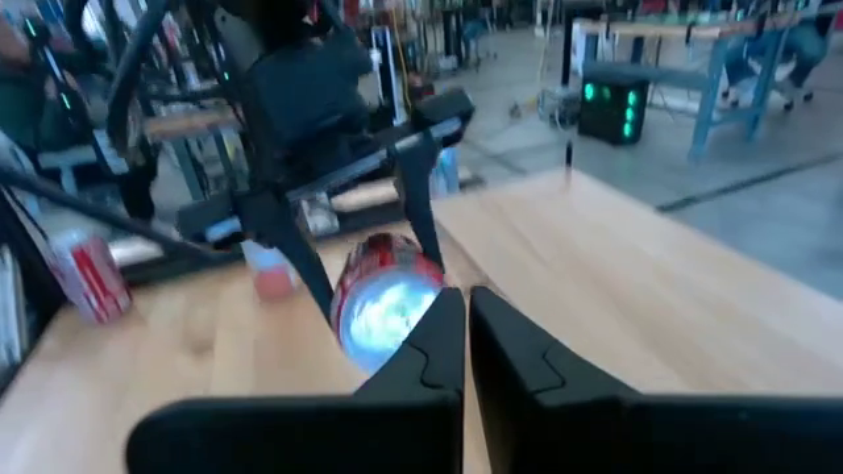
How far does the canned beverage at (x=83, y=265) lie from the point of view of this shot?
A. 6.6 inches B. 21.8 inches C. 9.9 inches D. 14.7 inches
B
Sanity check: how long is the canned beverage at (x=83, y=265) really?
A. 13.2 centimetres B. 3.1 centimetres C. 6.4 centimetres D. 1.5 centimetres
A
